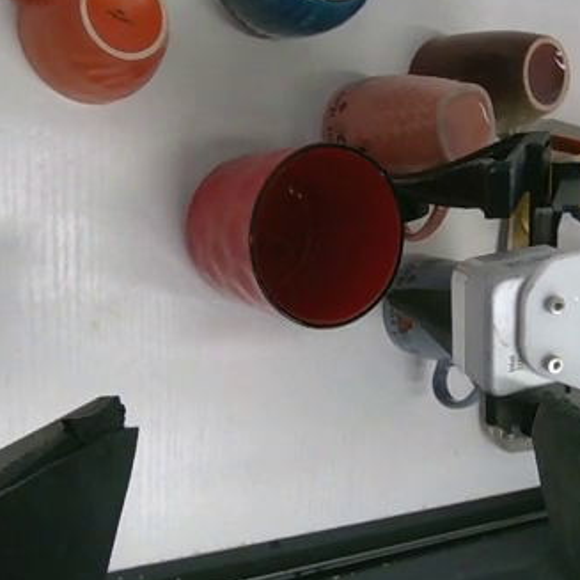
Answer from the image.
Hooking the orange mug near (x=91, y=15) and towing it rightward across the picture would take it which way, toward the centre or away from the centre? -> toward the centre
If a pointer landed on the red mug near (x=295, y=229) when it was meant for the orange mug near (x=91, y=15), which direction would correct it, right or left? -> left
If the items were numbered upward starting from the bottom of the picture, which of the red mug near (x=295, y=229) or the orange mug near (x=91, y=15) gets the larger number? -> the orange mug
